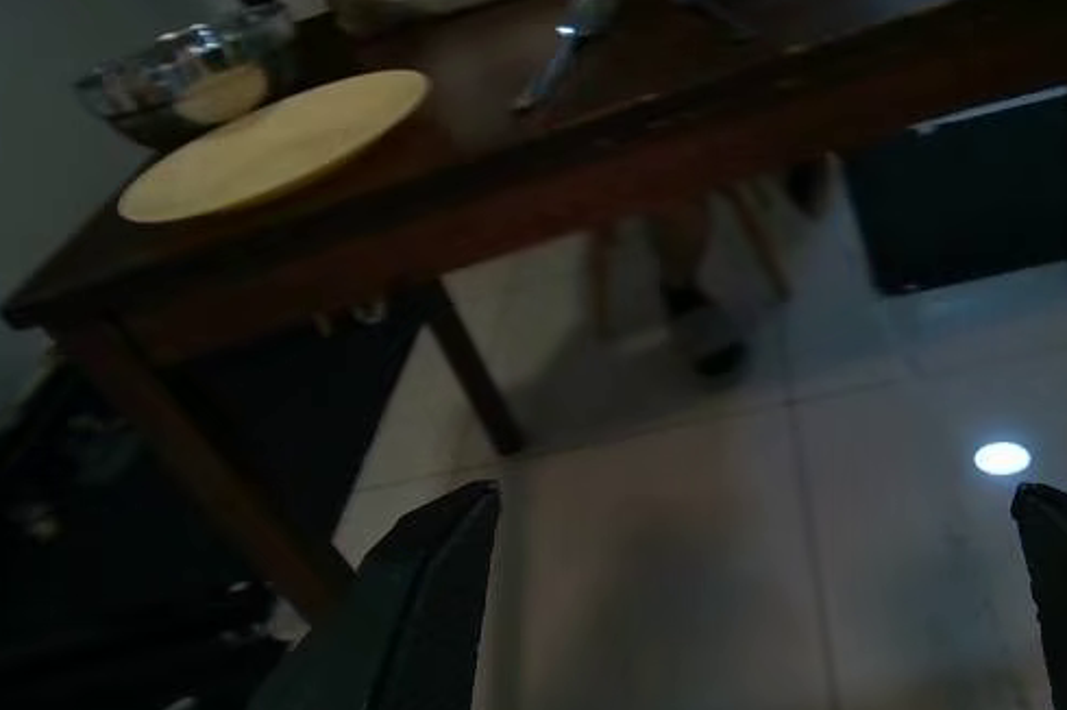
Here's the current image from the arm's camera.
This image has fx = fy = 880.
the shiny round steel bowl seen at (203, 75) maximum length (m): 0.161
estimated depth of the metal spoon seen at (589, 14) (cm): 64.8
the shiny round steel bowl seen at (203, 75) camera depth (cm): 67.8
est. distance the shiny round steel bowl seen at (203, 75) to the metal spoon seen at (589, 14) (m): 0.305
